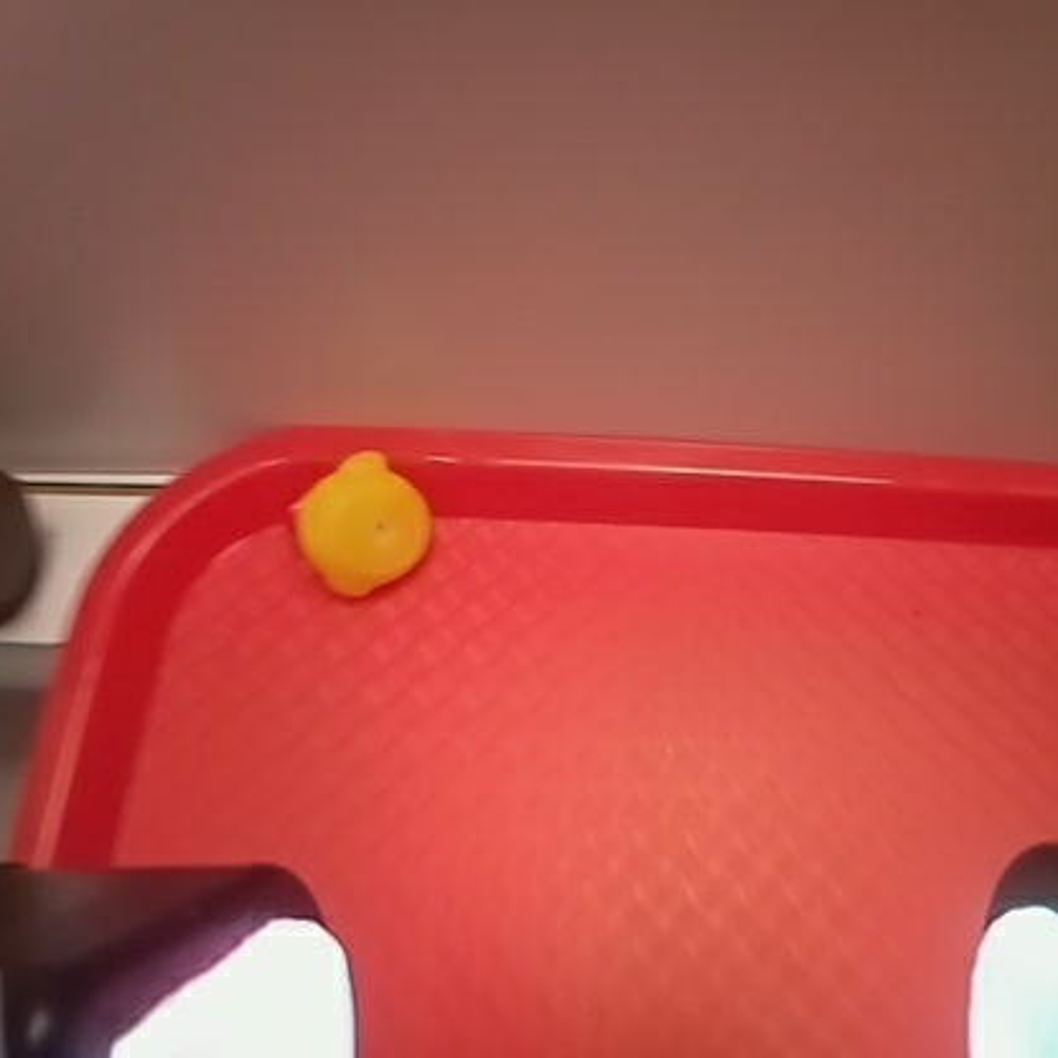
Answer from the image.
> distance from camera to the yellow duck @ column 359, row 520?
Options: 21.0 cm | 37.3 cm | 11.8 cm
21.0 cm
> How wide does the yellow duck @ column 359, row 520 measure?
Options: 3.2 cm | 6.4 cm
3.2 cm
